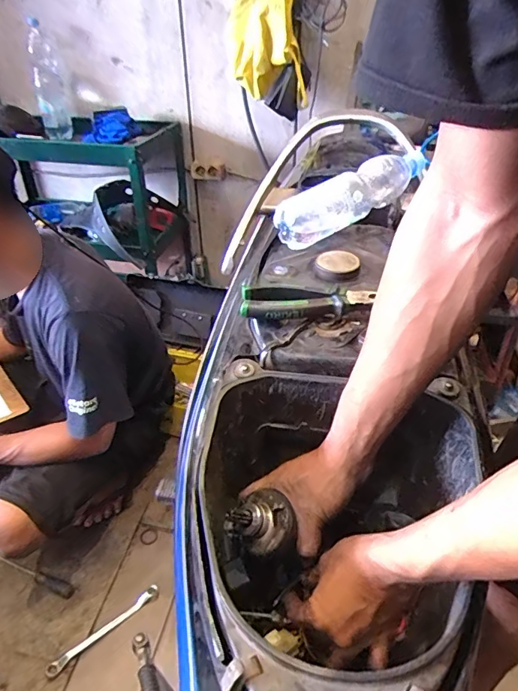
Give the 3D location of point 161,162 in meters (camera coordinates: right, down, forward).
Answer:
(-0.352, -0.662, 1.641)

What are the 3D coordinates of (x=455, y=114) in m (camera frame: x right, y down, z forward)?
(0.108, -0.127, 0.250)

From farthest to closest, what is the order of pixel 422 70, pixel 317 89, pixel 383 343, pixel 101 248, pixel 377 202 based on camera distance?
pixel 101 248 > pixel 317 89 > pixel 377 202 > pixel 383 343 > pixel 422 70

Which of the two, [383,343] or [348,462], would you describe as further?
[348,462]

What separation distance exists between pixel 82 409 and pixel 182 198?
115.6cm

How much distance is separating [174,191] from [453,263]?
1594 millimetres

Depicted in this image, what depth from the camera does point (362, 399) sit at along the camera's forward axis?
0.402m

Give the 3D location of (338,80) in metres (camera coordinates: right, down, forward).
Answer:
(0.233, -0.779, 1.334)

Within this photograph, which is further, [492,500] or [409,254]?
[409,254]

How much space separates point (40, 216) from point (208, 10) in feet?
4.245

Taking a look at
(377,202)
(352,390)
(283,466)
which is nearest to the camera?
(352,390)

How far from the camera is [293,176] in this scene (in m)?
0.787

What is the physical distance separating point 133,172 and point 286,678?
1389 millimetres

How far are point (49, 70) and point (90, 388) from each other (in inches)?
53.17

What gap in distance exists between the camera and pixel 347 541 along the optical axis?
1.300 ft

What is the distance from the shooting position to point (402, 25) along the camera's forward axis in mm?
245

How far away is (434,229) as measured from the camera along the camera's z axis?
0.314m

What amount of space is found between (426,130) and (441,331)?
0.983 meters

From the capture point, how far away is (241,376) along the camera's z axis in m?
0.463

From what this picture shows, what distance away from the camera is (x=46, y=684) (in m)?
0.930

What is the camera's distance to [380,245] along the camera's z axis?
0.644m

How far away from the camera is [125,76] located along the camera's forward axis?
64.03 inches

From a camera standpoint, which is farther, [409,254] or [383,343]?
[383,343]
